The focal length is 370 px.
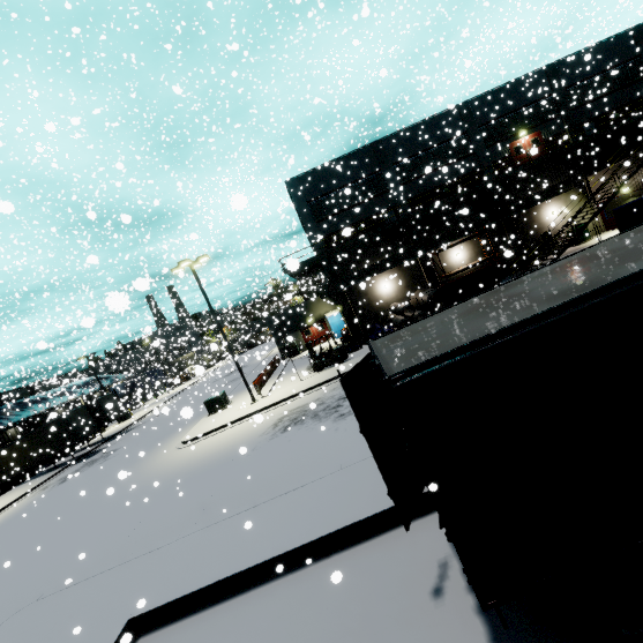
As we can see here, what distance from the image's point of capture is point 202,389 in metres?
49.5

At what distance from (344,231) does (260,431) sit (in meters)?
13.8

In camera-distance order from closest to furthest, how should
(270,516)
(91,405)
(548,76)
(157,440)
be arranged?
(270,516)
(157,440)
(548,76)
(91,405)

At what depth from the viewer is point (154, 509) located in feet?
46.9

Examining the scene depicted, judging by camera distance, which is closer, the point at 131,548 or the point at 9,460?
the point at 131,548

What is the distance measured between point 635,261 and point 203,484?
15.1 meters

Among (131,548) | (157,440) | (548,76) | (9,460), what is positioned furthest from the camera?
(9,460)

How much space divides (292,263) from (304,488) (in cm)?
803

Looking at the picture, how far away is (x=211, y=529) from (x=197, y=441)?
12.5 metres

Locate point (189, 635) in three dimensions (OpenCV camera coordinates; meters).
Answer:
(-2.58, 6.20, 7.32)

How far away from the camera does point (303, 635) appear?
6.13 meters

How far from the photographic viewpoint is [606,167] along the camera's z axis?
28.7 meters

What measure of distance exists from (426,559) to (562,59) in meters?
40.7

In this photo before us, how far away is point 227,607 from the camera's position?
7586 millimetres

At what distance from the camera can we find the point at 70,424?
33.6m

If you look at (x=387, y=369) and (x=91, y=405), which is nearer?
(x=387, y=369)

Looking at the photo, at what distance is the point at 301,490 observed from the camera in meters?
10.0

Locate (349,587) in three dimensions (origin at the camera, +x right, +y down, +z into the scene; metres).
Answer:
(0.52, 4.87, 6.68)

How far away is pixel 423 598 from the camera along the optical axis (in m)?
5.78

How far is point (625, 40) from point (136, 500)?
4855 centimetres

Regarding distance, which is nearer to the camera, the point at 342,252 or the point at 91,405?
the point at 342,252

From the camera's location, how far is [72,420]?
1333 inches

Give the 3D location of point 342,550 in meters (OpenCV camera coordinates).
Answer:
(0.46, 4.83, 7.72)
